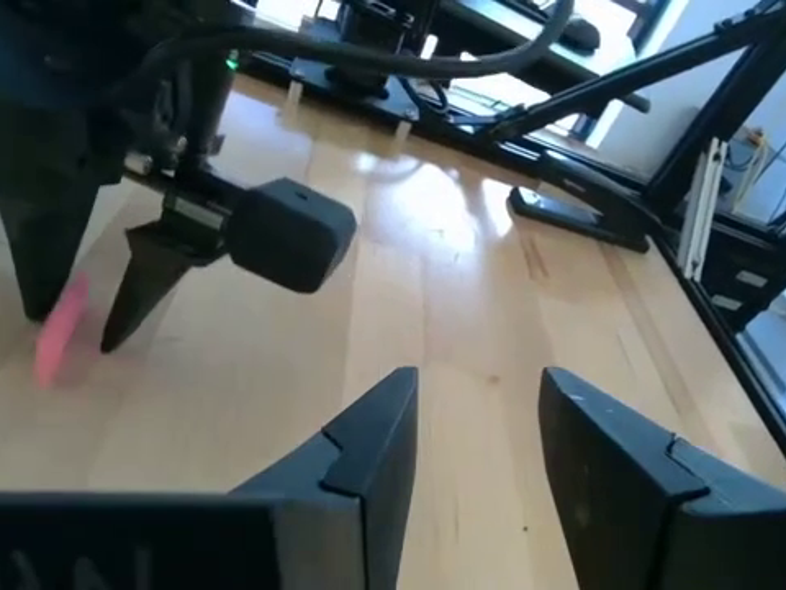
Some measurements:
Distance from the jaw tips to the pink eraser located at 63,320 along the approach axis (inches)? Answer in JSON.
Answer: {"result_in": 4.6}
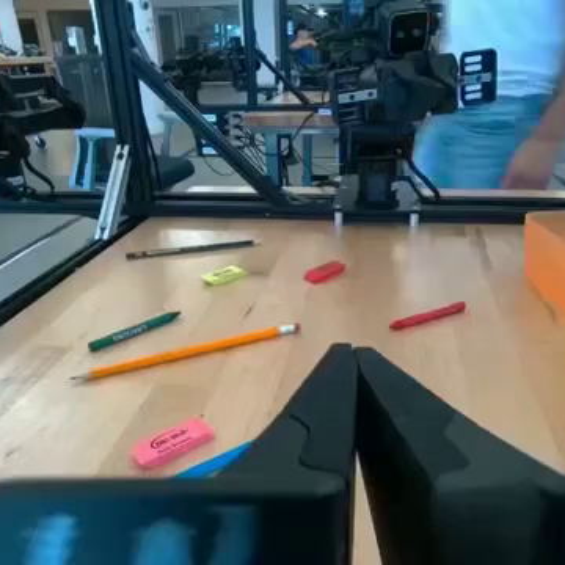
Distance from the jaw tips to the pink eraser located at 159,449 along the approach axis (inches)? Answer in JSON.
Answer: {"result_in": 6.4}
